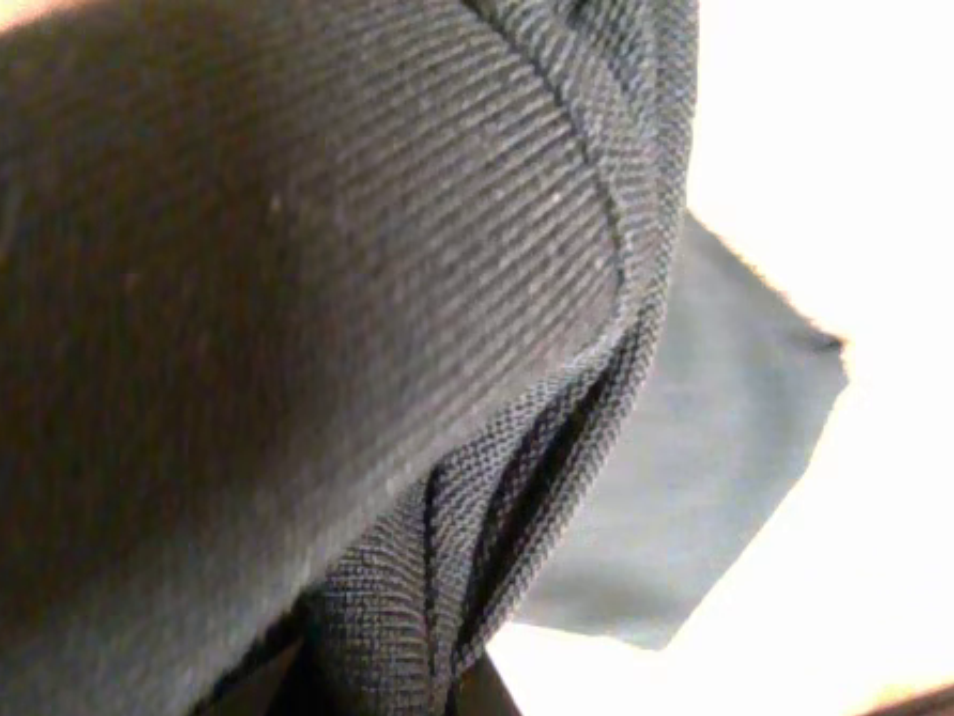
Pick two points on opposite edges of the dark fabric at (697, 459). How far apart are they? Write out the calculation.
Real span ≈ 18.3 cm
Endpoints: (621, 637), (770, 291)
Span in the image = √((770 - 621)² + (637 - 291)²) = 377 px
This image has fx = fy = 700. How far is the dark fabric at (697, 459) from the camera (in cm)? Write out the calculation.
Depth = focal length × real span / span in the image = 700 × 18.3 / 377 = 34.0 cm
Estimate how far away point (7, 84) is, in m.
0.050
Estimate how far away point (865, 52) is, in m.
0.260
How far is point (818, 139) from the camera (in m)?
0.269
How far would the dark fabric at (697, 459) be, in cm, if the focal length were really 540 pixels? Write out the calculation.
Depth = focal length × real span / span in the image = 540 × 18.3 / 377 = 26.2 cm
